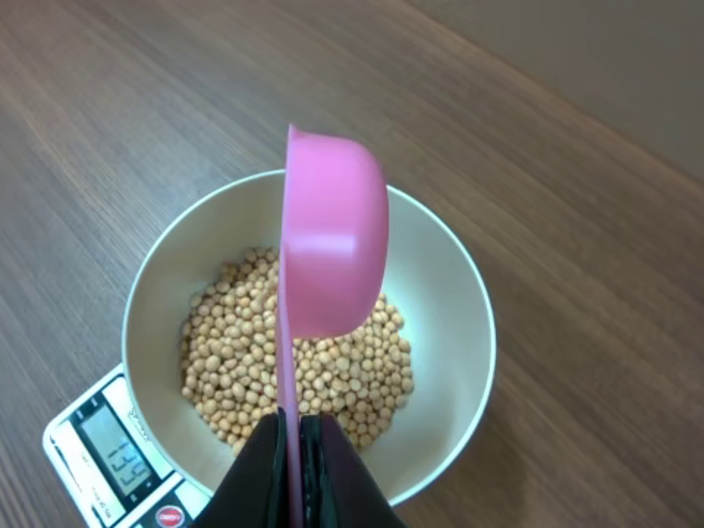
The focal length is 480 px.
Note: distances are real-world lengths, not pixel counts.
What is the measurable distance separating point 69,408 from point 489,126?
0.381m

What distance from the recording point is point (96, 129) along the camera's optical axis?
385mm

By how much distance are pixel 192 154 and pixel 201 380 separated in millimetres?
210

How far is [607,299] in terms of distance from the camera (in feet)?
1.145

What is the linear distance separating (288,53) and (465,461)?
0.376 m

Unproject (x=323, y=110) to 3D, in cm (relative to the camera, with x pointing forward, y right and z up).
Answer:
(41.4, -2.6, 13.4)

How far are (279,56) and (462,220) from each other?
0.235m

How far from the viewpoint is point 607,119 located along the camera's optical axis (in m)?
0.428

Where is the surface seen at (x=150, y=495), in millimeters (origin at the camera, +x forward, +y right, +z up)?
(246, -109, -125)

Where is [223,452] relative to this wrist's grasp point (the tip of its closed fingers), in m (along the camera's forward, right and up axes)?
(0.133, -0.053, -0.058)

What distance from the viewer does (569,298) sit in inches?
13.66

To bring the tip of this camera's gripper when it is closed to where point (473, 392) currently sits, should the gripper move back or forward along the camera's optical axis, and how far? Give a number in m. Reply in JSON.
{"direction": "forward", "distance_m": 0.120}

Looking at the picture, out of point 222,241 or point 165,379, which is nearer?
point 165,379

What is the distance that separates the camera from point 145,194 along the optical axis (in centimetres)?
35.8

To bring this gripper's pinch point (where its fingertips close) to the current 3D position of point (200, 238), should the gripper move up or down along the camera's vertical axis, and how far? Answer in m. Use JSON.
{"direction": "up", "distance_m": 0.048}

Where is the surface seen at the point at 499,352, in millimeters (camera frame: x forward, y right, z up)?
(323, 95, -58)

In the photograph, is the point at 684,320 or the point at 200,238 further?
the point at 684,320

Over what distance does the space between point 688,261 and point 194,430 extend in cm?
35.9

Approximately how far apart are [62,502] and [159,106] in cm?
31.4

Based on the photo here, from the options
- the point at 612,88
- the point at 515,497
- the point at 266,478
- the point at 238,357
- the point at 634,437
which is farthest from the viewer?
the point at 612,88

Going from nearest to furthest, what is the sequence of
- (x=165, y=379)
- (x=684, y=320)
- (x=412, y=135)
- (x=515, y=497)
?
(x=165, y=379) → (x=515, y=497) → (x=684, y=320) → (x=412, y=135)

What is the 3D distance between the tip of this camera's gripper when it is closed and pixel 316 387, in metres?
0.163

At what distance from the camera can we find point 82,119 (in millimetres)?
389

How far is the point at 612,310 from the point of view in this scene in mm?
345

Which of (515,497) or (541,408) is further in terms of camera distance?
(541,408)

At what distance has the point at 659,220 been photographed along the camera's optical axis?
385mm

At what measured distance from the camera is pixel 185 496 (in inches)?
9.69
